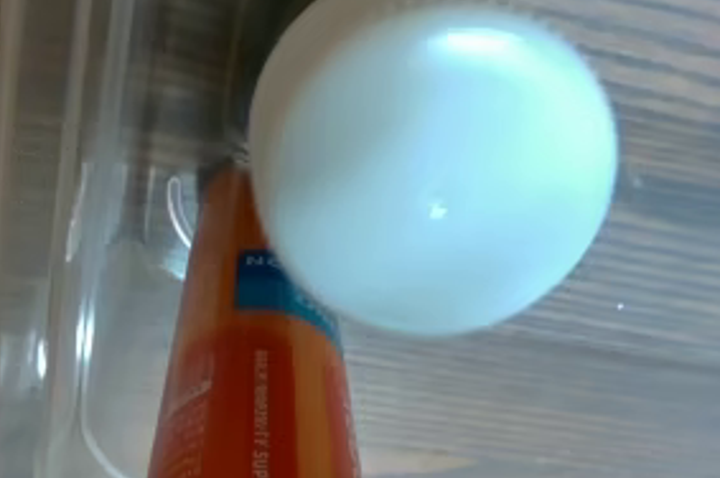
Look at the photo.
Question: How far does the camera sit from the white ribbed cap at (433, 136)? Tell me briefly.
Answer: That's 6.1 centimetres.

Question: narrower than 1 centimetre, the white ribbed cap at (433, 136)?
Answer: no

